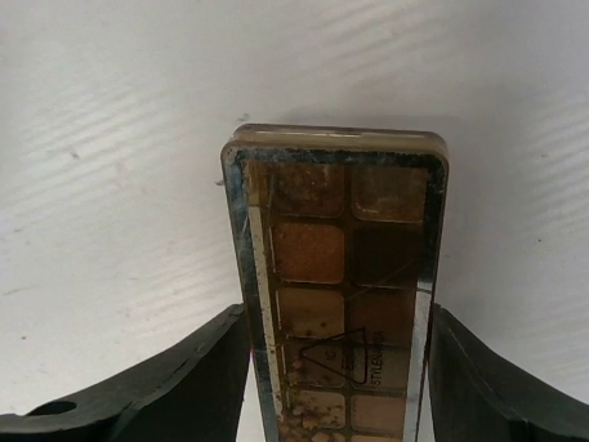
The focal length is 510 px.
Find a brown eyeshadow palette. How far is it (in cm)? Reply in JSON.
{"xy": [337, 209], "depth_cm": 12.8}
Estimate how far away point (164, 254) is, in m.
0.174
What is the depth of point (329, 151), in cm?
12.0
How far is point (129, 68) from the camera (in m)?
0.146
